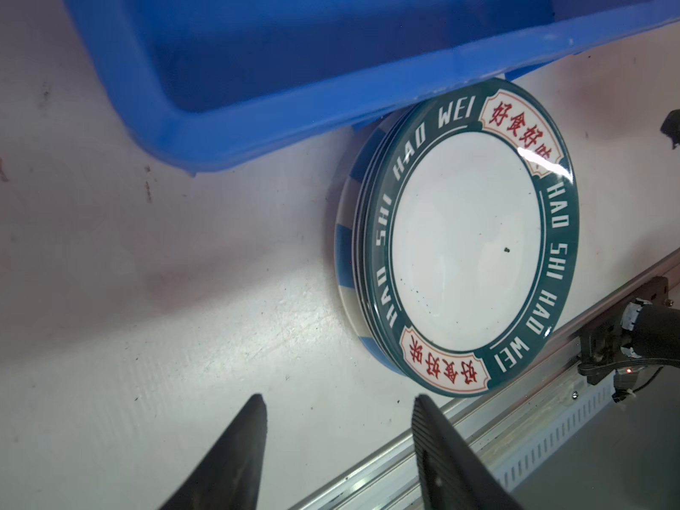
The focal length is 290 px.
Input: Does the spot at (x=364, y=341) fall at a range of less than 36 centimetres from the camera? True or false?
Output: true
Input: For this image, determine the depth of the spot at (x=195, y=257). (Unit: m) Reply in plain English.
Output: The camera is separated from the spot at (x=195, y=257) by 0.162 metres.
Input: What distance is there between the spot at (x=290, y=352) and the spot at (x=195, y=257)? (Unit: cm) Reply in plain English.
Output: The distance of the spot at (x=290, y=352) from the spot at (x=195, y=257) is about 8.2 centimetres.
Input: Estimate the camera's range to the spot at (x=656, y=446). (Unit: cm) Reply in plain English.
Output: The spot at (x=656, y=446) sits 45.2 centimetres from the camera.
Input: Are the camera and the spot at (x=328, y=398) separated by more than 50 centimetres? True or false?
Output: false
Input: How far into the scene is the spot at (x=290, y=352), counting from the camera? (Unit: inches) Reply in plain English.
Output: Measured from the camera, the spot at (x=290, y=352) is 7.5 inches away.
